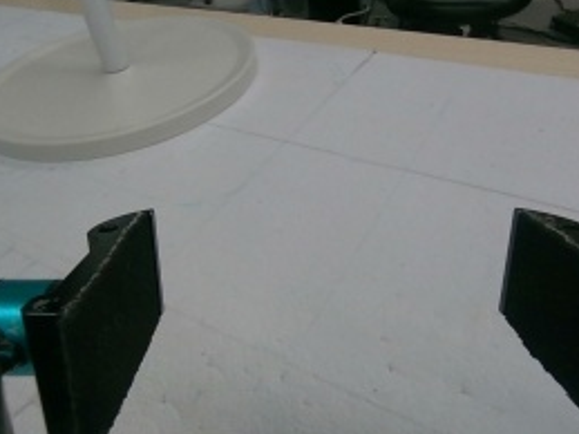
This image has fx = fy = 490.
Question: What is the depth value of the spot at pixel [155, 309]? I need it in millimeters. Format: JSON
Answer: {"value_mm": 101}

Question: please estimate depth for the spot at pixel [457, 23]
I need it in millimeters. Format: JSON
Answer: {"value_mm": 1025}

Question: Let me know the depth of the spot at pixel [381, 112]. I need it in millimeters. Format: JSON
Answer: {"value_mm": 293}

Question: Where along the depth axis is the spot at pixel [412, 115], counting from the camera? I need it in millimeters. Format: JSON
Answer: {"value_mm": 288}

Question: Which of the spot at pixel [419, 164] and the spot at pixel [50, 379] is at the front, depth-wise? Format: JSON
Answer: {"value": "spot at pixel [50, 379]"}

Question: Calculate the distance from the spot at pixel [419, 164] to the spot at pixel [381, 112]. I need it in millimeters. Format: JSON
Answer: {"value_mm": 56}

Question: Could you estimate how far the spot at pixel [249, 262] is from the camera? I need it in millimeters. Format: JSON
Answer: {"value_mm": 211}

